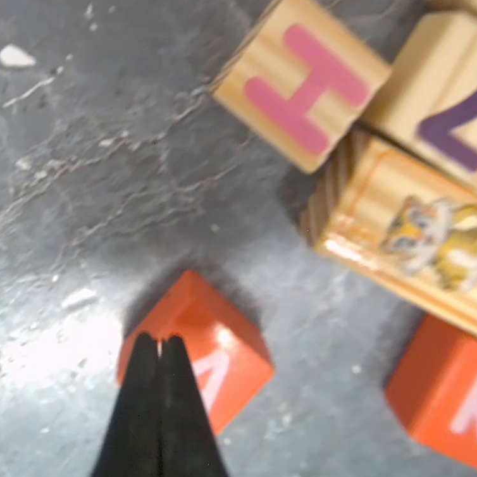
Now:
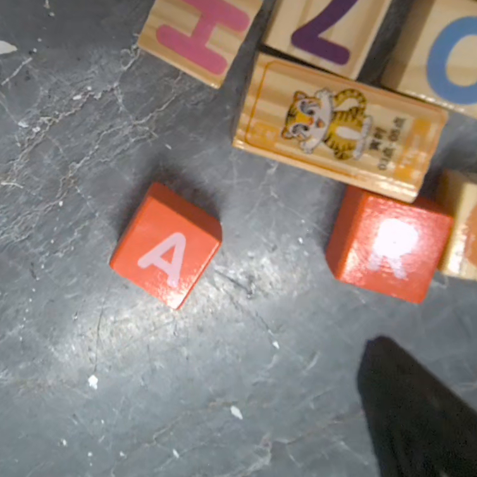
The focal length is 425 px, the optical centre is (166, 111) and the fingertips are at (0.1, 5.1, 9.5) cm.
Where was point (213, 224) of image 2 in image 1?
[257, 338]
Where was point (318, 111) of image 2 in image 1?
[432, 224]
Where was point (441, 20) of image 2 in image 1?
out of view
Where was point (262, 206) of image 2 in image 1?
[318, 321]
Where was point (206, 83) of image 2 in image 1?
[293, 161]
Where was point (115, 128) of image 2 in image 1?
[149, 192]
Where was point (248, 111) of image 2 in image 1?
[345, 209]
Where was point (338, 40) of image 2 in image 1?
[474, 141]
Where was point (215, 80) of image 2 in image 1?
[309, 161]
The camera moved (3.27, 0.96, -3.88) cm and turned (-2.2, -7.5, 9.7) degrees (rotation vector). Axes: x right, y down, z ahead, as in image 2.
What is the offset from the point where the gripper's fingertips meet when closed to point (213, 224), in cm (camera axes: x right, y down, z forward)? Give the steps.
Match in image 1: (257, 338)
Lens distortion: small
Without the rotation = (257, 338) rotated by (2.2, 7.5, -9.7) degrees = (352, 303)
Parallax in x = 352 − 213 = 139 px
Pixels from centre = 352 − 166 = 186 px
Depth = (focal length × move right − pixels from centre × move ahead) / parallax = (425 × 3.27 − 186 × (-3.88)) / 139 = (1389.75 − (-721.68)) / 139 = 2111.43 / 139 = 15.2 cm
Right of the camera ≈ 1.7 cm
Down from the camera ≈ 3.8 cm
From the fingertips = (right, down, depth) − fingertips = (1.7, 3.8, 15.2) − (0.1, 5.1, 9.5) = (1.6, -1.3, 5.7) cm
Between the fingers? no
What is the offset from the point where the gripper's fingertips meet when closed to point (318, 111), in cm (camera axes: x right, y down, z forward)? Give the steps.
Match in image 1: (432, 224)
Lens distortion: small
Without the rotation = (432, 224) rotated by (2.2, 7.5, -9.7) degrees = (530, 162)
Parallax in x = 530 − 318 = 212 px
Pixels from centre = 530 − 166 = 364 px
Depth = (focal length × move right − pixels from centre × move ahead) / parallax = (425 × 3.27 − 364 × (-3.88)) / 212 = (1389.75 − (-1412.32)) / 212 = 2802.07 / 212 = 13.2 cm
Right of the camera = (x − centre x) × depth / focal length = (318 − 166) × 13.2 / 425 = 4.7 cm
Down from the camera = (y − centre y) × depth / focal length = (111 − 111) × 13.2 / 425 = 0.0 cm
From the fingertips = (right, down, depth) − fingertips = (4.7, 0.0, 13.2) − (0.1, 5.1, 9.5) = (4.6, -5.1, 3.7) cm
Between the fingers? no
